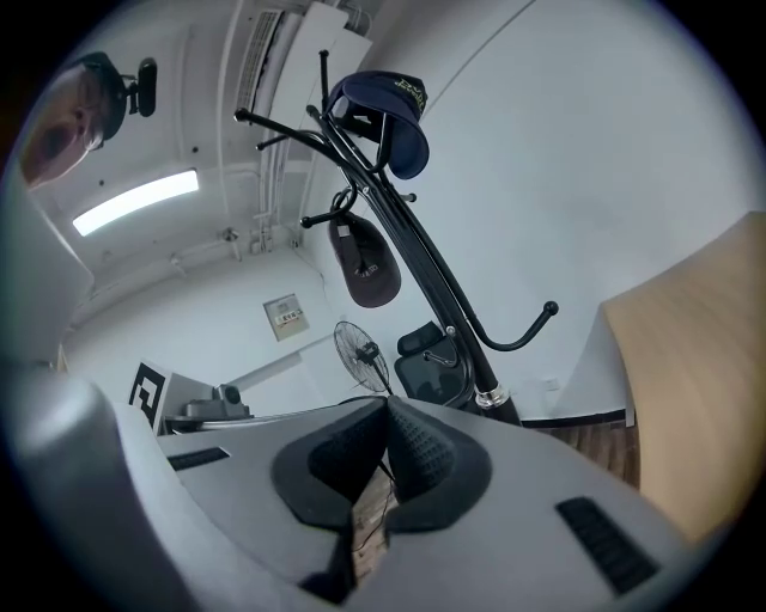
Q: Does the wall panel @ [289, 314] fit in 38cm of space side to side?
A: No
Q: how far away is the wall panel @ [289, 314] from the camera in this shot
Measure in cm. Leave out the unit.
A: 235
